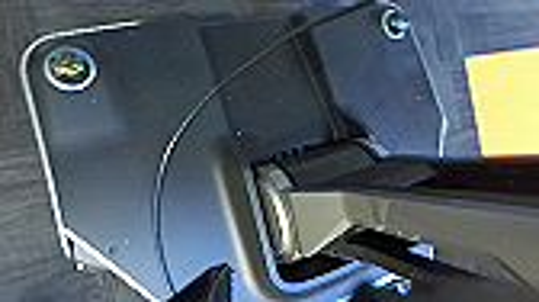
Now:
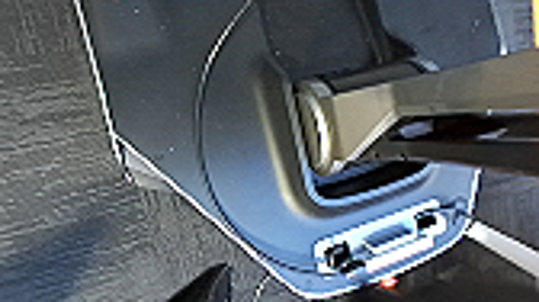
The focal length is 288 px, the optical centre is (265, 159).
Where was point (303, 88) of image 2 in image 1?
[262, 175]
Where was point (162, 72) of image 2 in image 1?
[118, 160]
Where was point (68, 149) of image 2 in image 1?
[14, 223]
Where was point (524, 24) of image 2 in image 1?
[459, 85]
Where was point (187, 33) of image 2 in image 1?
[146, 120]
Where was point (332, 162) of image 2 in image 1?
[293, 251]
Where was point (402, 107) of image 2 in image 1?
[353, 218]
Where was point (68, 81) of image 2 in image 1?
[17, 152]
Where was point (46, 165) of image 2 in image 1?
out of view
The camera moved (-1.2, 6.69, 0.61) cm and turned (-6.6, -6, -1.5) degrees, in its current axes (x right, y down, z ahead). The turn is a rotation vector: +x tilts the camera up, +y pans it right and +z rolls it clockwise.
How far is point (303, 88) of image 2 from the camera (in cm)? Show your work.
Same point in image 1: (262, 175)
Lens distortion: small
With the camera's turn undone = (262, 175) rotated by (6.6, 6, 1.5) degrees = (292, 142)
Shift in y = 142 - 88 = 54 px
Pixels from centre = 142 - 159 = -17 px
Depth = (focal length * move down - pixels from centre * move ahead) / shift = (288 * 6.69 - (-17) * 0.61) / 54 = (1926.72 - (-10.37)) / 54 = 1937.09 / 54 = 35.9 cm
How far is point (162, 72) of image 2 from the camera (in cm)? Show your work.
Same point in image 1: (118, 160)
Lens distortion: small
With the camera's turn undone = (118, 160) rotated by (6.6, 6, 1.5) degrees = (154, 124)
Shift in y = 124 - 72 = 52 px
Pixels from centre = 124 - 159 = -35 px
Depth = (focal length * move down - pixels from centre * move ahead) / shift = (288 * 6.69 - (-35) * 0.61) / 52 = (1926.72 - (-21.35)) / 52 = 1948.07 / 52 = 37.5 cm
